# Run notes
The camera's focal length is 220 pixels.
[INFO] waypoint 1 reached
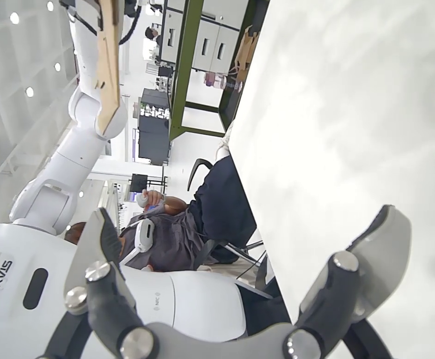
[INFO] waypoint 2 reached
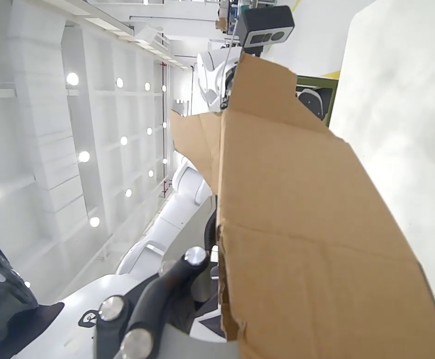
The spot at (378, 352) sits 5.3 cm from the camera.
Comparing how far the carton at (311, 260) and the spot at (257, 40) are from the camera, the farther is the spot at (257, 40).
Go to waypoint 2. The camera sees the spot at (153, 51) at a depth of 709.4 cm.
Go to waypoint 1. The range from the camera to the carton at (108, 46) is 21.9 cm.
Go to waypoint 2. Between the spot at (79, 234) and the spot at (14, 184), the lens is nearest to the spot at (14, 184).
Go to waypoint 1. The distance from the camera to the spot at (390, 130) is 24.0 cm.
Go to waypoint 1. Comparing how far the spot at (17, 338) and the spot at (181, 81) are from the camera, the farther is the spot at (181, 81).
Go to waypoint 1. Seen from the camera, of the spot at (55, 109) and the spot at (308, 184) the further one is the spot at (55, 109).
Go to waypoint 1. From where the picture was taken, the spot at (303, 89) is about 40.7 cm away.
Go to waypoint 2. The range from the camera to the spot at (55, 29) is 444.4 cm.
